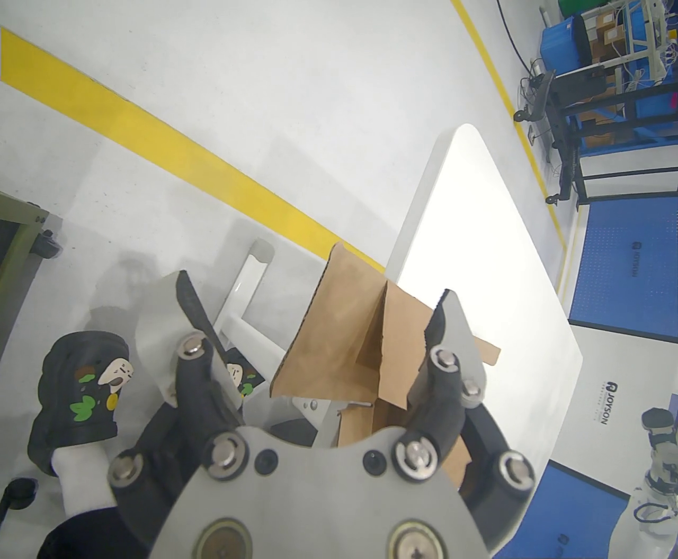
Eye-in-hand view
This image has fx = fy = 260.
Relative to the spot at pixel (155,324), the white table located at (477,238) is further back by 13.5 cm.
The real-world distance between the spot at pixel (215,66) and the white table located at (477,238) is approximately 77.8 cm.
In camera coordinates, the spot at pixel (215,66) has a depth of 62.3 cm.
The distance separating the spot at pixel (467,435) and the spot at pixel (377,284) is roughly 9.7 cm.
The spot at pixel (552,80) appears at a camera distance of 154.6 cm.
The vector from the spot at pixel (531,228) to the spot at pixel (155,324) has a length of 264.7 cm.
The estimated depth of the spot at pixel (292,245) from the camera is 80.6 cm.
